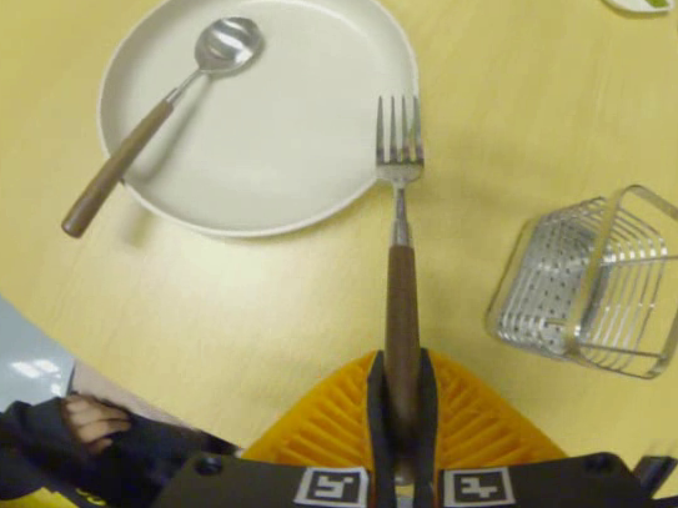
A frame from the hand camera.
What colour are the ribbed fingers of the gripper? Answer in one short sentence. The ribbed gripper fingers are orange-yellow.
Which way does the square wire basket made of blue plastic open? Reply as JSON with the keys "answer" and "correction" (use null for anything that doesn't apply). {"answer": null, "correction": "The basket is not blue plastic; it looks like silver metal wire."}
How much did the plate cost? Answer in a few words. Can't tell from the photo.
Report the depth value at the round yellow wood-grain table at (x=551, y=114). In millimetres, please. I'd estimate 271 millimetres.
